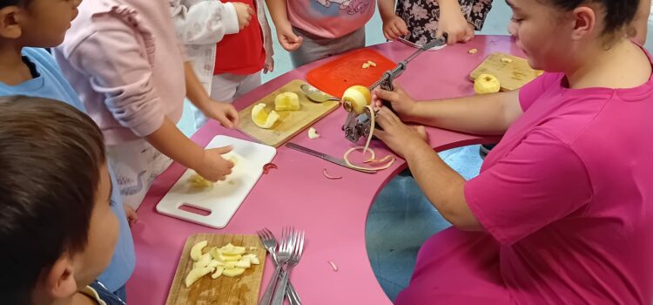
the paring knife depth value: 6 feet.
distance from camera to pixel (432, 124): 7 feet.
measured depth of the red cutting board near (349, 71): 7 feet.
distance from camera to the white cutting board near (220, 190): 6 feet.
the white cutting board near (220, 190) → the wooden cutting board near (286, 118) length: 1 foot.
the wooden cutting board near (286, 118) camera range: 7 feet.
